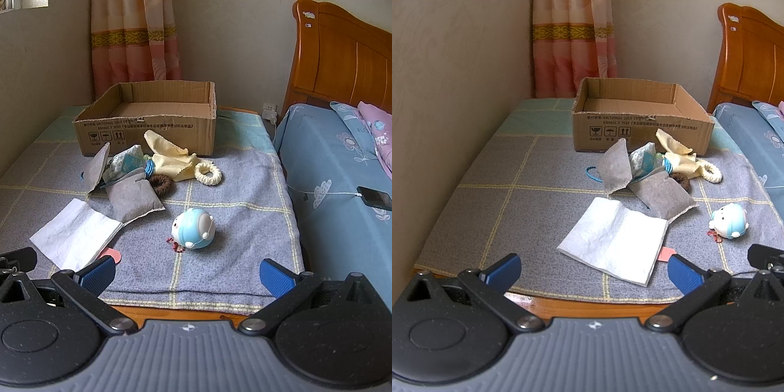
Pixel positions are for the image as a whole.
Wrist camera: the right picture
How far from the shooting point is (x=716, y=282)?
0.255 feet

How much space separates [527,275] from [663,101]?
1.804 ft

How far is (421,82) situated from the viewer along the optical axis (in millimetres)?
229

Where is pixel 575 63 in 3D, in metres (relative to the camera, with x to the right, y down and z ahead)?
(-0.052, -0.501, 0.742)

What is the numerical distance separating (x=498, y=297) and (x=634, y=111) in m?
0.52

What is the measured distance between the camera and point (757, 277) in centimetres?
7.3

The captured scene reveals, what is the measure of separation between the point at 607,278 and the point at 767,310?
0.20 meters

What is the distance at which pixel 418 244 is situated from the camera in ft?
0.82

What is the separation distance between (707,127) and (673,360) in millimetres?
398

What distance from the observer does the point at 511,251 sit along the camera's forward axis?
0.842ft

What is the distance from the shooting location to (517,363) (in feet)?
0.13

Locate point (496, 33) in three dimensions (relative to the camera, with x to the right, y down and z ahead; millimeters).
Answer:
(-232, -410, 423)

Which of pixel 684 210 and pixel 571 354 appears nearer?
pixel 571 354

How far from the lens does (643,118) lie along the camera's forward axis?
1.145 ft

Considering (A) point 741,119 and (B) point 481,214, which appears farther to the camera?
(A) point 741,119

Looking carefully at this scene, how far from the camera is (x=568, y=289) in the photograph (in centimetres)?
22.4

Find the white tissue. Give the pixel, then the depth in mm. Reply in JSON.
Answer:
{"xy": [615, 239], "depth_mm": 265}

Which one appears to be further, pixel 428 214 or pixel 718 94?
pixel 718 94
